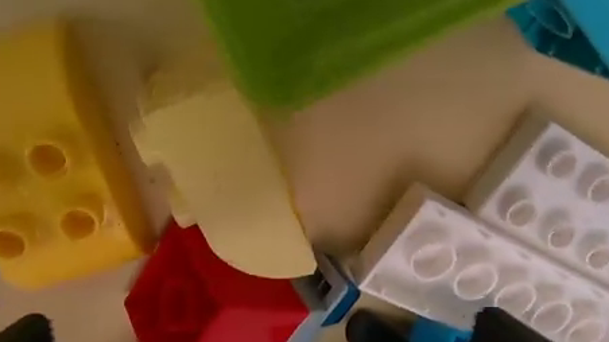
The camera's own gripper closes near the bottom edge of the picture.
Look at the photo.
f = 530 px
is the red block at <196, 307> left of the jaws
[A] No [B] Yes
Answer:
B
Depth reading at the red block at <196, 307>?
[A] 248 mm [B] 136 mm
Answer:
B
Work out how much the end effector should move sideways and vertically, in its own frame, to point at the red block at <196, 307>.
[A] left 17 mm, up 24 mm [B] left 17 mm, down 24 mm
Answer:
B
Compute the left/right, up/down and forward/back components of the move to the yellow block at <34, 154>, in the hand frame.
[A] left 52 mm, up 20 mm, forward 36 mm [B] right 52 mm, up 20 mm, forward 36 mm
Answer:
A
